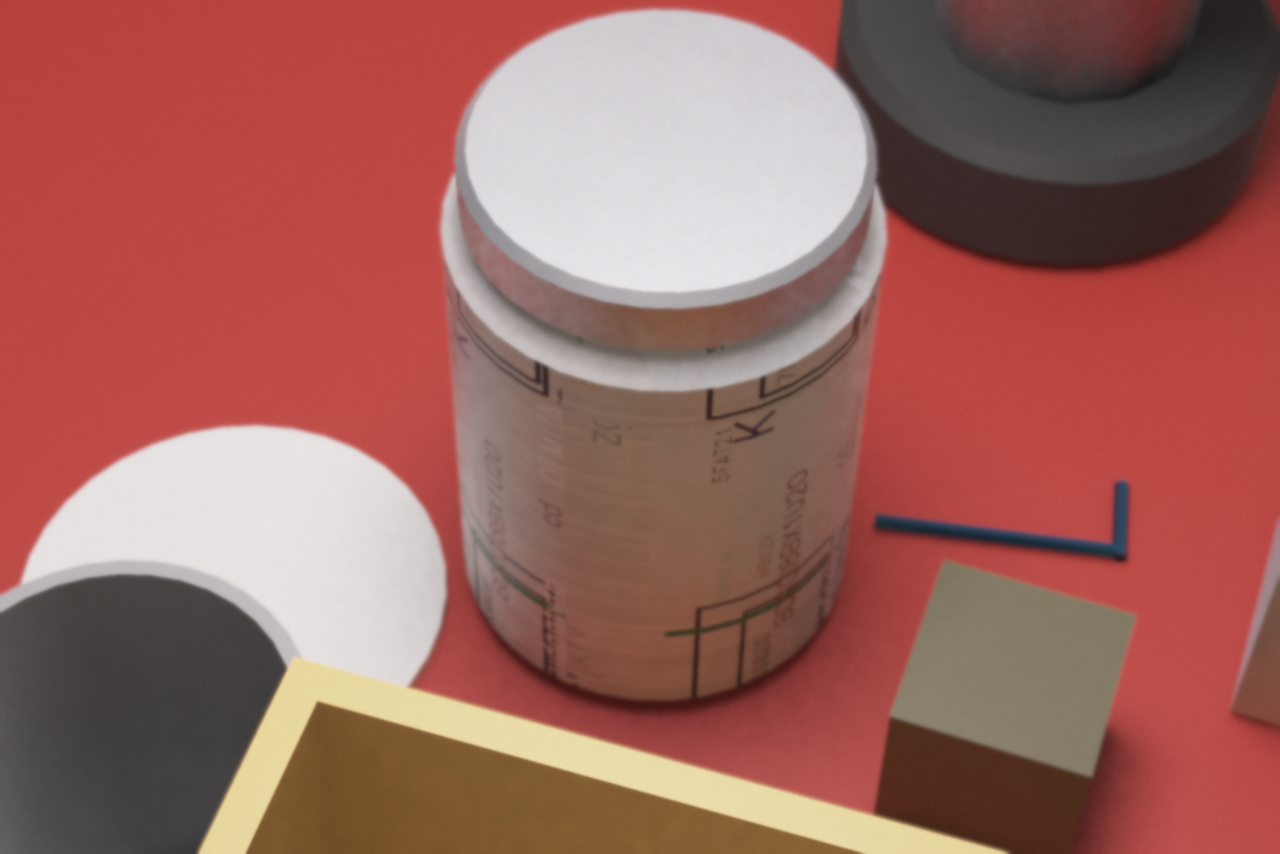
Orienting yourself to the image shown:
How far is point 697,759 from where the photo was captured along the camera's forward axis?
50.7 centimetres

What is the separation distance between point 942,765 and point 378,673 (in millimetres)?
121

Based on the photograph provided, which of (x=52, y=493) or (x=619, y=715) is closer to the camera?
(x=619, y=715)

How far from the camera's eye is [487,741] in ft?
1.211

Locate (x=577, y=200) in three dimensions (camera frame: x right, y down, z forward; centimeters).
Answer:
(-1.1, -4.0, 43.4)

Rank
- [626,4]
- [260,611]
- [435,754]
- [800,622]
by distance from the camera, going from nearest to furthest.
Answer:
1. [435,754]
2. [260,611]
3. [800,622]
4. [626,4]

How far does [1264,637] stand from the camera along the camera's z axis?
1.617 feet

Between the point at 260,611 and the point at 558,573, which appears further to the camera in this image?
the point at 558,573

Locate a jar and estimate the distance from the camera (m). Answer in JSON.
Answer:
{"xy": [660, 347], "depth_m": 0.429}

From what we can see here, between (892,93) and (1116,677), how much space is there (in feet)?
0.563

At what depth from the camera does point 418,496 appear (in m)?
0.550

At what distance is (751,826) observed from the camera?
1.188ft

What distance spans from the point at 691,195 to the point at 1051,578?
0.150m

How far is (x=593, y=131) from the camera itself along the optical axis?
44.5cm

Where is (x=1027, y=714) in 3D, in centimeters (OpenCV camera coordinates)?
(7.4, 5.5, 46.9)

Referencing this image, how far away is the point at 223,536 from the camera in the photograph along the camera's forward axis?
537 mm

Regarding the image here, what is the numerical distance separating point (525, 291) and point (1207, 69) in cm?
23.1

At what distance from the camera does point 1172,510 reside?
21.64 inches
